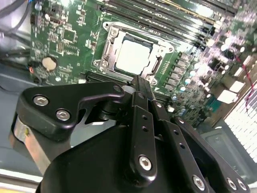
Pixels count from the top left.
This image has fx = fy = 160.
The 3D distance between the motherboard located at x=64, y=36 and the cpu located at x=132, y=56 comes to 3.8 inches.
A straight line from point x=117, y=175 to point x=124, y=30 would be 7.4 inches long.
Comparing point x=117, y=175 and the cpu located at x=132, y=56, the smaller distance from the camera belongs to point x=117, y=175.
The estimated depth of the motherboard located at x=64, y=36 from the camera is 8.6 inches.
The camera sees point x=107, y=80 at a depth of 9.9 inches.
